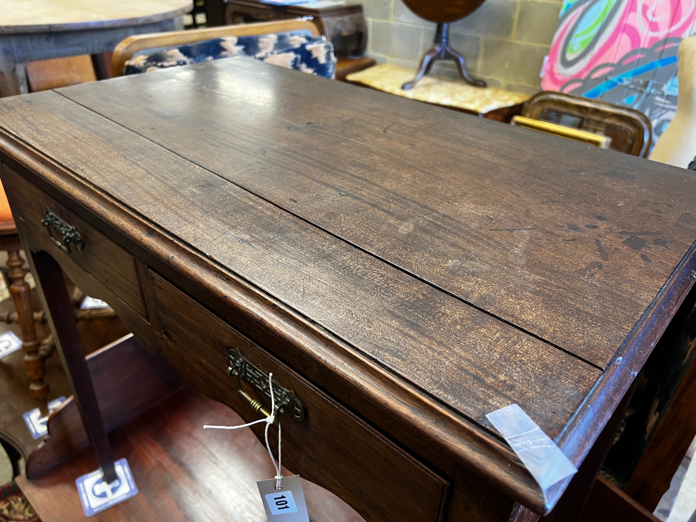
1. Find the true width of the table leg at (73, 358). Measure in cm. Roughly is fine.
4 cm
2. How long is the chair backrest at (200, 37) physically? Measure in cm. Roughly is fine.
45 cm
